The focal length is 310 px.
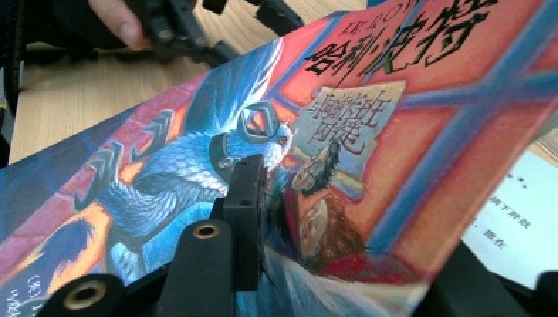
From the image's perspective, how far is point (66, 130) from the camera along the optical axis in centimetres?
25.5

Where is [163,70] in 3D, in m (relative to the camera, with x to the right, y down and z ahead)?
(-0.110, -0.085, 0.294)

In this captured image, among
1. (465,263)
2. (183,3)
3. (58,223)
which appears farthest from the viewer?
(183,3)

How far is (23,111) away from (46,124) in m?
0.04

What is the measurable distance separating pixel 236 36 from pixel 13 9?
0.18 meters

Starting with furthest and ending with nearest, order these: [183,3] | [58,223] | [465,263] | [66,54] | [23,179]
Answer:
[66,54]
[183,3]
[23,179]
[58,223]
[465,263]

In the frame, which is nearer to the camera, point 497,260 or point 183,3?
point 497,260

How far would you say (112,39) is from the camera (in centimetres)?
25.8

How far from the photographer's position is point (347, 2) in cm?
34.1

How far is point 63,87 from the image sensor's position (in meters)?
0.29

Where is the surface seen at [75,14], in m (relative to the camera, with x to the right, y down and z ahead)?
(-0.159, -0.113, 0.238)

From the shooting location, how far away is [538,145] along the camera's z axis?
0.693 ft

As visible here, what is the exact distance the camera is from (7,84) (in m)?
0.28

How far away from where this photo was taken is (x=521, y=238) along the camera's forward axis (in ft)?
0.58

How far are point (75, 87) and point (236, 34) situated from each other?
16.4cm

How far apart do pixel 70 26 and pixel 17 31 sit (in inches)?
1.71

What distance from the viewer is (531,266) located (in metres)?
0.17

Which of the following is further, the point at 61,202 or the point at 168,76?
the point at 168,76

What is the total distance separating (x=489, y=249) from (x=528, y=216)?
3.5 cm

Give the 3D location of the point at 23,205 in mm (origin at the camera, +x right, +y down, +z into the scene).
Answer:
(-132, 24, 156)

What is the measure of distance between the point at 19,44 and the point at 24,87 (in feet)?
0.17

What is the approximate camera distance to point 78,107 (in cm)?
27.2

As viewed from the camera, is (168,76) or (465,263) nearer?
(465,263)
